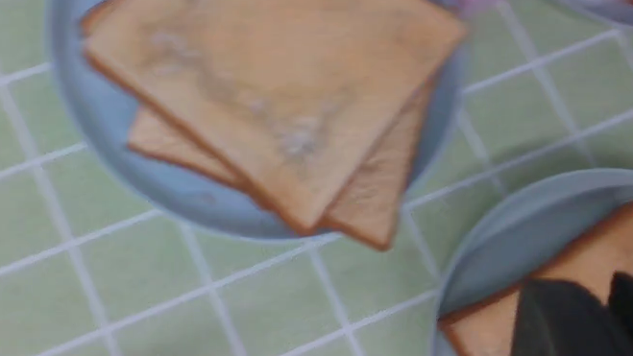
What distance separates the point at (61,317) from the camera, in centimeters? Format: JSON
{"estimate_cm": 36}
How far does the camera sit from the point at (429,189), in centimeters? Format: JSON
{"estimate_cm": 40}
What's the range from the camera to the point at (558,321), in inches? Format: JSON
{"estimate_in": 4}
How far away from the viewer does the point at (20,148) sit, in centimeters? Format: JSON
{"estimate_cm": 37}
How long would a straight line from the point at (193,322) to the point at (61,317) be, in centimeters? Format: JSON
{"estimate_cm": 6}
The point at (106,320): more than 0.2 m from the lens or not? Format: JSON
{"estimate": true}
